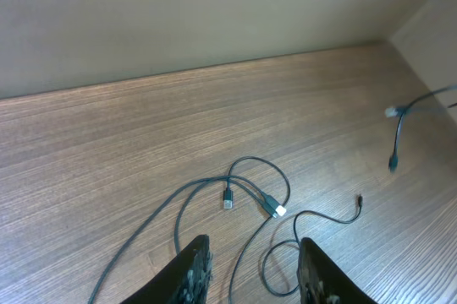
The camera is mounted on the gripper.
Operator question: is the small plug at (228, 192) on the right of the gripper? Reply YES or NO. NO
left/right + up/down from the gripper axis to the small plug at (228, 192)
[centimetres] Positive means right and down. (-4.8, 18.3)
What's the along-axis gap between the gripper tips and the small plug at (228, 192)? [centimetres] 30.1
